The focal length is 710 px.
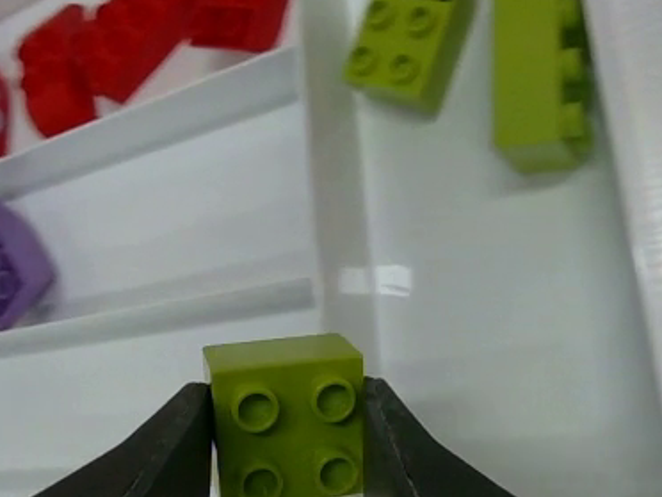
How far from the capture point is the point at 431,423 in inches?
9.20

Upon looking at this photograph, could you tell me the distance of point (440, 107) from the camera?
248mm

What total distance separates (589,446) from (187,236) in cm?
17.6

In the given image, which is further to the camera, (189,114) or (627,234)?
(189,114)

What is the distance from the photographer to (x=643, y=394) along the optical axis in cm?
20.4

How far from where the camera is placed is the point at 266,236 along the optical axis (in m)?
0.276

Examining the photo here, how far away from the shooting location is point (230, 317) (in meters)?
0.277

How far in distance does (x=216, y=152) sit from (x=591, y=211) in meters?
0.152

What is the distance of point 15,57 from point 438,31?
0.250 meters

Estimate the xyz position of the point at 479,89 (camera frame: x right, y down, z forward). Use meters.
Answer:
(0.050, -0.053, 0.244)

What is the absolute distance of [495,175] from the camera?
0.237 meters

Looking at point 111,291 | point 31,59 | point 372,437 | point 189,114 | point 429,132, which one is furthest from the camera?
point 31,59

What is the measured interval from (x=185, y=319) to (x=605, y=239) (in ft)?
0.530

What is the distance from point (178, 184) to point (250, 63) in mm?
73

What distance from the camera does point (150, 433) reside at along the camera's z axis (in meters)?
0.109

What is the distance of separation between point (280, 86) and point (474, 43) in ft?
0.238

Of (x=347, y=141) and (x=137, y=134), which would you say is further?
(x=137, y=134)

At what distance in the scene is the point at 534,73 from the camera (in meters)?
0.204

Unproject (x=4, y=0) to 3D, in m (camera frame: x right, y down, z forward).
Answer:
(-0.170, -0.129, 0.371)

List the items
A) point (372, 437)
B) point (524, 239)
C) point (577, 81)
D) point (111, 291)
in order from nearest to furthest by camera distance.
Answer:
1. point (372, 437)
2. point (577, 81)
3. point (524, 239)
4. point (111, 291)

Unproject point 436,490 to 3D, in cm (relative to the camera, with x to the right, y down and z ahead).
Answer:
(1.3, 3.0, 8.5)

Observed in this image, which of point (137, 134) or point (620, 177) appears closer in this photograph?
point (620, 177)

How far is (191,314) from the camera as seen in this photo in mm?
279
